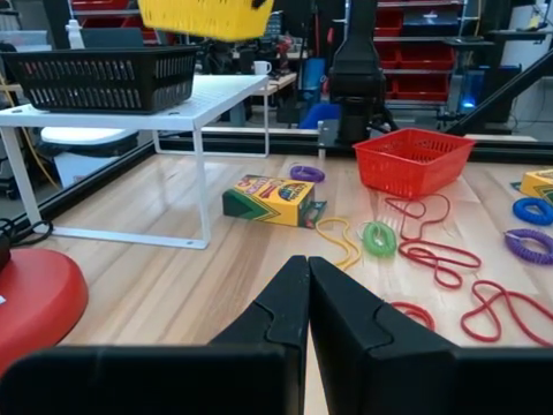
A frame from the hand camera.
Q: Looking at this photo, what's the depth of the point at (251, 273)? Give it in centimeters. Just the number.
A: 35.1
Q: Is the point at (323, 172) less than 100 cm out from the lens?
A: Yes
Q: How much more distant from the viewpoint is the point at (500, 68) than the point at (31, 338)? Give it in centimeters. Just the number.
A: 306.8
